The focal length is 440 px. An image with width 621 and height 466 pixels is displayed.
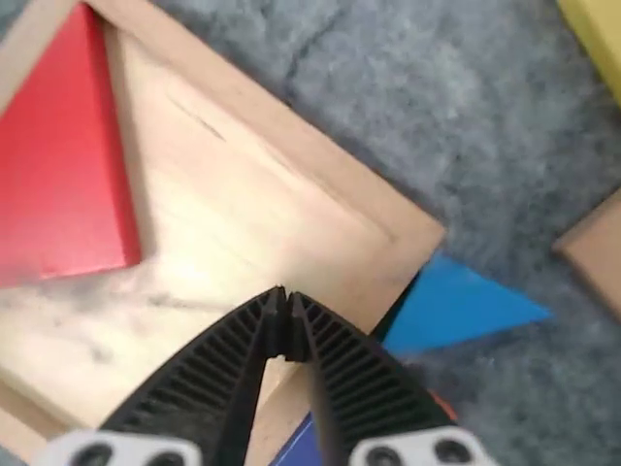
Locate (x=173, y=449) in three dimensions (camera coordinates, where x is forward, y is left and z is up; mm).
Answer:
(72, 24, -35)

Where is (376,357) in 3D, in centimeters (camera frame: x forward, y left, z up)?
(9.7, -1.3, -2.7)

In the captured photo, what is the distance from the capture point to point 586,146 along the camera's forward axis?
12.1 cm

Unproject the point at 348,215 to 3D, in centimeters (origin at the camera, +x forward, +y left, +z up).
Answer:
(12.1, -0.8, 0.5)

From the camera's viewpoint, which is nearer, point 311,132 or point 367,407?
point 367,407

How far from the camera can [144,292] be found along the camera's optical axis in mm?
126

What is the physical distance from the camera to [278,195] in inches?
4.84

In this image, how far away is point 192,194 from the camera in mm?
124

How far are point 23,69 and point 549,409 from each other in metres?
0.173

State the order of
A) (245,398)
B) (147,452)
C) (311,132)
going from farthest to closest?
(311,132) > (245,398) > (147,452)

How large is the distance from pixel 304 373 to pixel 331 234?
38 mm

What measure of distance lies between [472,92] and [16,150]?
0.407 ft

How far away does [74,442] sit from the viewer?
0.071 m

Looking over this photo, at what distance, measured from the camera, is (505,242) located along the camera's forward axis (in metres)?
0.123

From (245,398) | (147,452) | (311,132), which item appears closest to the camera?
(147,452)

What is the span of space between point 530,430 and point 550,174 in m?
0.073

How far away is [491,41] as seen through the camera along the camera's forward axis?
0.387 ft

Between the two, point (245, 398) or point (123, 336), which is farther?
point (123, 336)

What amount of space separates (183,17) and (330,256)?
7.7 cm

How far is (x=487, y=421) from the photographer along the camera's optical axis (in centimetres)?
12.7

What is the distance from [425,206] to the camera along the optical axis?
12.2cm

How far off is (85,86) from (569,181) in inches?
5.22

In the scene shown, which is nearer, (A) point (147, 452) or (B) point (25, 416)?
(A) point (147, 452)
